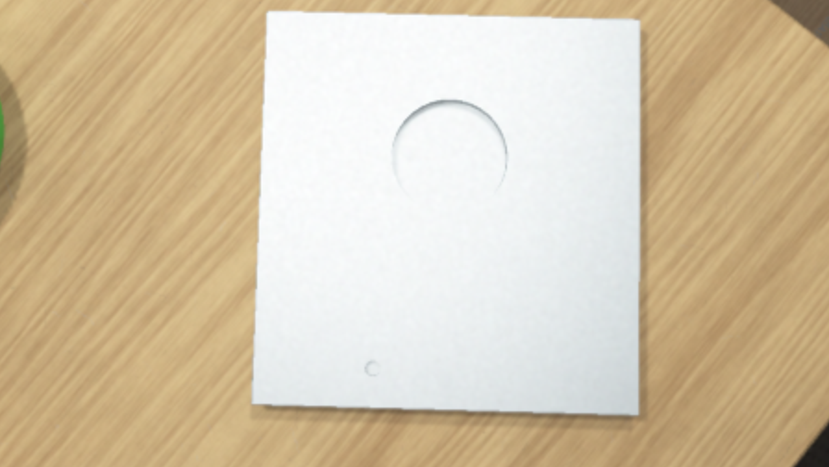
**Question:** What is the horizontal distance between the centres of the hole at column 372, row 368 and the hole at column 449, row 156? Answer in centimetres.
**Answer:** 9 cm.

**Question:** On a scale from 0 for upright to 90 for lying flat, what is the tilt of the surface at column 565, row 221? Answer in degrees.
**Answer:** 90 deg.

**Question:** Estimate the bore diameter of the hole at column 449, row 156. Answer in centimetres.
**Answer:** 5 cm.

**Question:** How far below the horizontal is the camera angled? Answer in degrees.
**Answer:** 88 deg.

